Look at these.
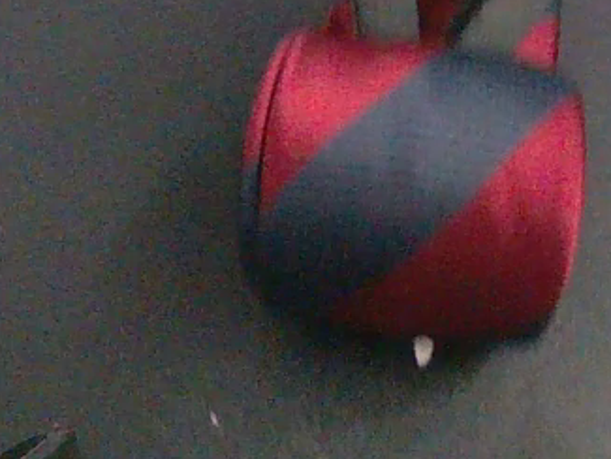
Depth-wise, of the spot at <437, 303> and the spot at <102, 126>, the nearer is the spot at <437, 303>.
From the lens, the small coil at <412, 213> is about 10 centimetres away.
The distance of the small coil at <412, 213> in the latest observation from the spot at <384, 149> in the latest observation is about 1 centimetre.
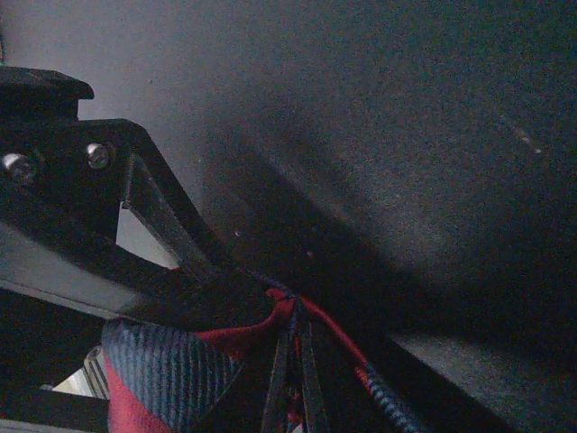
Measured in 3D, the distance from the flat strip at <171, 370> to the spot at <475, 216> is 7 centimetres.
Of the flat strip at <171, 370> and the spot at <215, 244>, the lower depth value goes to the flat strip at <171, 370>.
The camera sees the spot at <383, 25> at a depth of 7 centimetres.
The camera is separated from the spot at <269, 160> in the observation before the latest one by 11 centimetres.
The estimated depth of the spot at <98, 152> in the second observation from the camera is 9 centimetres.
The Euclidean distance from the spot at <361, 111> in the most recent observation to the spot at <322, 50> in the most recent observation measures 2 centimetres.
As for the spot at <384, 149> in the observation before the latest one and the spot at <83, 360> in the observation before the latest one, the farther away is the spot at <83, 360> in the observation before the latest one.
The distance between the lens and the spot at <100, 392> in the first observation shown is 13 centimetres.
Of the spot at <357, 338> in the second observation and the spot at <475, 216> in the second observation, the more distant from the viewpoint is the spot at <357, 338> in the second observation.
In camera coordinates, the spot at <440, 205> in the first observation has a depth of 10 centimetres.
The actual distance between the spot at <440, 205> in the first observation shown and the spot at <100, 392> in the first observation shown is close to 7 centimetres.
